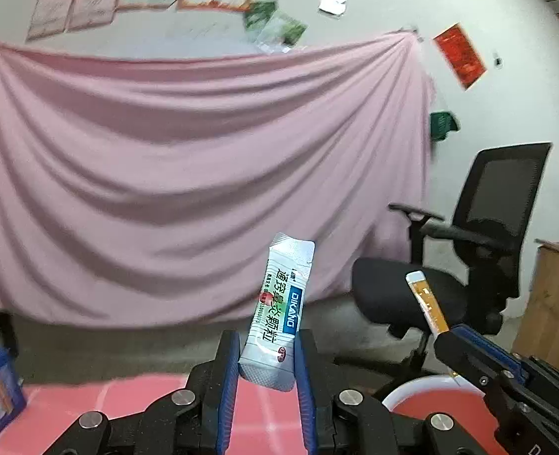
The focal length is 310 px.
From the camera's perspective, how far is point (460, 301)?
666mm

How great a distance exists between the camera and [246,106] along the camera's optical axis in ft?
3.258

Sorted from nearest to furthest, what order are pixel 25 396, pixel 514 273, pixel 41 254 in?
pixel 25 396 < pixel 514 273 < pixel 41 254

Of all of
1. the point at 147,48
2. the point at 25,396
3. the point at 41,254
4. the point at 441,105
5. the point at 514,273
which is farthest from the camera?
the point at 441,105

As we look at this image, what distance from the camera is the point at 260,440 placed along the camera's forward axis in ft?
0.867

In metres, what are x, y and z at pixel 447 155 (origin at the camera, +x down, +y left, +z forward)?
(-0.368, -0.819, 1.306)

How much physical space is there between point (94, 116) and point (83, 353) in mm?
938

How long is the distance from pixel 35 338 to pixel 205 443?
4.567 feet

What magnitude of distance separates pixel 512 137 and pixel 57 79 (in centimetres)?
231.7

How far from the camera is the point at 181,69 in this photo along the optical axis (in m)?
0.910

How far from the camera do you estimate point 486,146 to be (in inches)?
54.24

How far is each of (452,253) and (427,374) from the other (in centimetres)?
72.8

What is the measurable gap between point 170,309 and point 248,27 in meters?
1.095

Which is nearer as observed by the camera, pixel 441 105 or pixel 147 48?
pixel 147 48

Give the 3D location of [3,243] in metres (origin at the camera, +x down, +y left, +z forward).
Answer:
(0.020, 0.960, 0.741)

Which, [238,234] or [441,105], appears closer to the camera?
[238,234]

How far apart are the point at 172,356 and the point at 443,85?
69.83 inches

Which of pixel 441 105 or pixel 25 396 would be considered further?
pixel 441 105

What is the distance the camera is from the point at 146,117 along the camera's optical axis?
2.977ft

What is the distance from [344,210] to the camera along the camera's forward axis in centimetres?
113.7

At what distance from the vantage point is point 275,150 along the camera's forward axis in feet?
3.406

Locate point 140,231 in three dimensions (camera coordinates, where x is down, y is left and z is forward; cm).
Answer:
(0.7, 46.0, 94.4)

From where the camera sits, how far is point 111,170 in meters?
0.880
